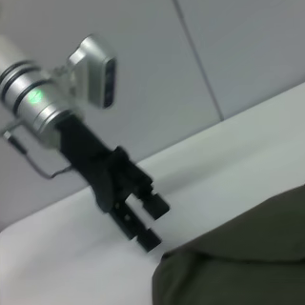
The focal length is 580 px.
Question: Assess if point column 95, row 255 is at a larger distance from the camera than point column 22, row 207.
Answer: no

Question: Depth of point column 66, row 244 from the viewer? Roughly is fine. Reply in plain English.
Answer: Its depth is about 712 millimeters.

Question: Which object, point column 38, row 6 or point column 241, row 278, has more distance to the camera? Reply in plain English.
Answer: Point column 38, row 6 is further away.

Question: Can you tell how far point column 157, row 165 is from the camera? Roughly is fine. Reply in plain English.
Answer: Its depth is about 850 millimeters.

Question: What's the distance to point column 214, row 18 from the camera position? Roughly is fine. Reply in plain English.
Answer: Point column 214, row 18 sits about 890 millimeters away.

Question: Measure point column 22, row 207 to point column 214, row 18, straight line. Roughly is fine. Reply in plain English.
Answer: Estimated: 410 millimeters.

